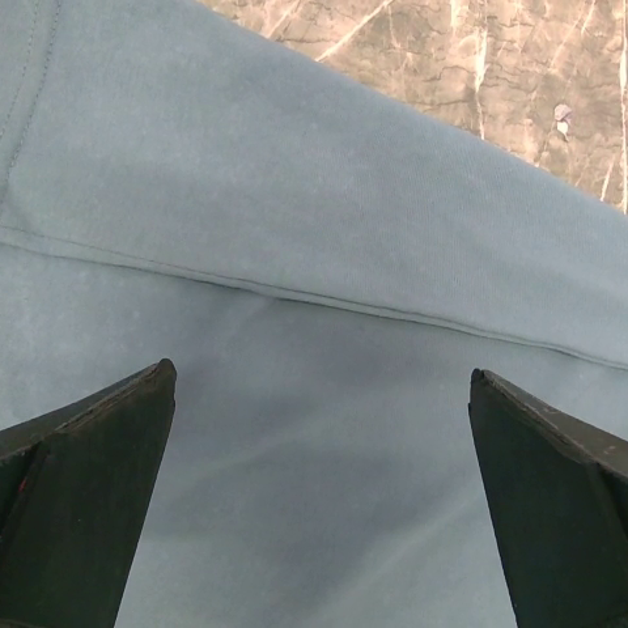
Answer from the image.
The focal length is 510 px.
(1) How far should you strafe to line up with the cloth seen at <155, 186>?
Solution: About 71 millimeters to the left, I think.
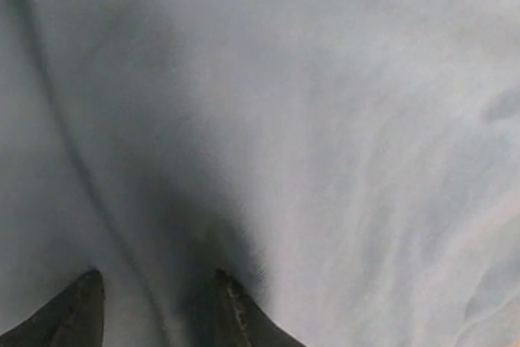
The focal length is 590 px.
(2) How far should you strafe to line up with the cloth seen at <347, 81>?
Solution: About 52 millimeters to the right, I think.
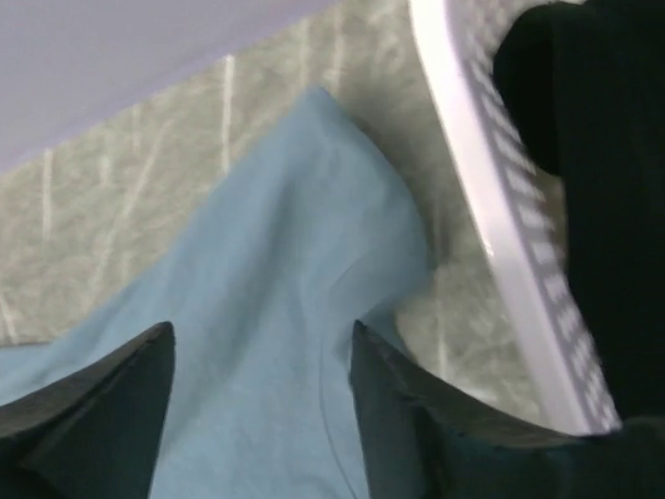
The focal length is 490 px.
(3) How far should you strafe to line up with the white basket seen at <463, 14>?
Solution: About 59 millimeters to the right, I think.
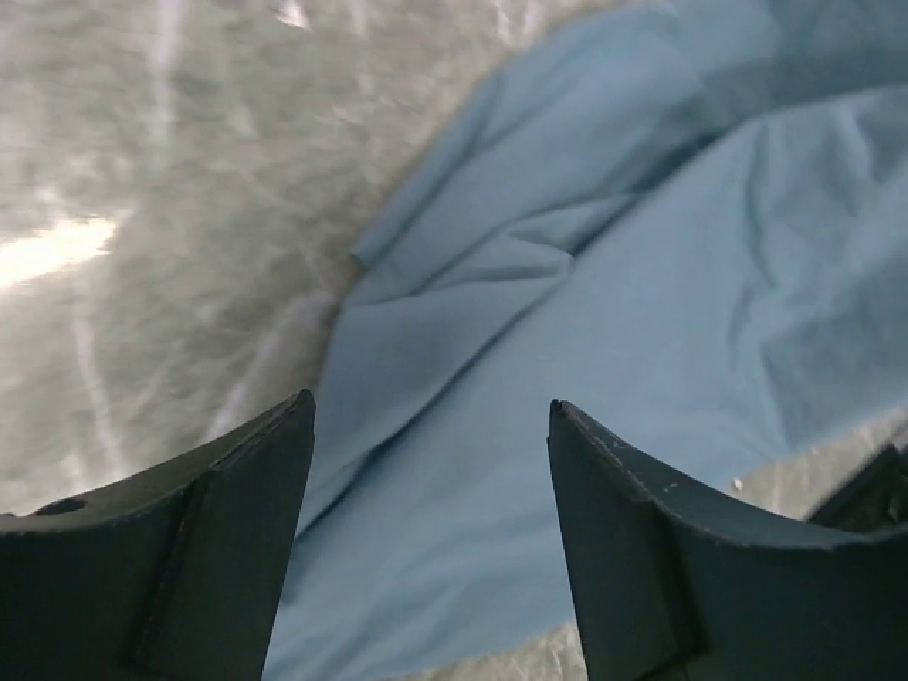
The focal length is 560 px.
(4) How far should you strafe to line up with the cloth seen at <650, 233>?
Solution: About 95 millimeters to the right, I think.
